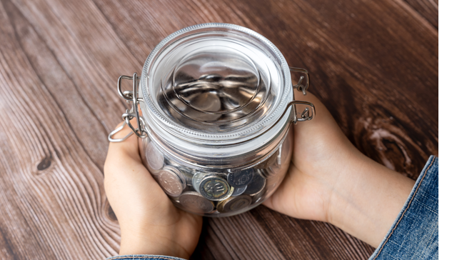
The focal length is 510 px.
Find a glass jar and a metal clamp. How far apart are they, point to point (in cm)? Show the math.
Glass jar: pixel (216, 117), depth: about 31.9 cm
Metal clamp: pixel (131, 111), depth: about 35.3 cm
Gap in the image plane: about 5.9 cm
Depth gap = 35.3 - 31.9 = 3.4 cm
Total distance = sqrt(gap in the image plane^2 + depth gap^2) = sqrt(5.9^2 + 3.4^2) = 6.8 cm
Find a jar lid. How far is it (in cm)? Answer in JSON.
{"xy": [215, 84], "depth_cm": 34.4}
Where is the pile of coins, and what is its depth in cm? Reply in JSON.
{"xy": [217, 182], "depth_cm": 32.8}
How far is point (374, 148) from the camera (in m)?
0.413
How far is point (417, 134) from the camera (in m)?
0.415
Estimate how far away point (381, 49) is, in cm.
43.9
